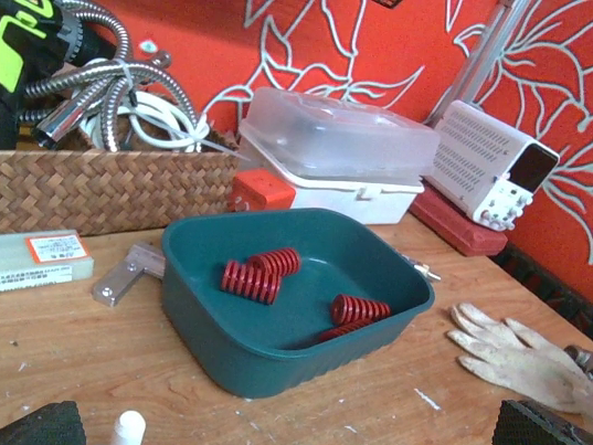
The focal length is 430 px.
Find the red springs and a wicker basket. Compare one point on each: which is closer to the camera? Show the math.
Red springs: at (256, 275), depth ≈ 39.4 cm
Wicker basket: at (69, 188), depth ≈ 35.1 cm
Compare the depths: 35.1 < 39.4
Answer: wicker basket
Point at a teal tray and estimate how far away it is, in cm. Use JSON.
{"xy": [288, 332], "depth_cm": 38.9}
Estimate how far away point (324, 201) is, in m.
0.548
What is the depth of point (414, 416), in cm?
36.4
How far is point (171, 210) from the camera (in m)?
0.431
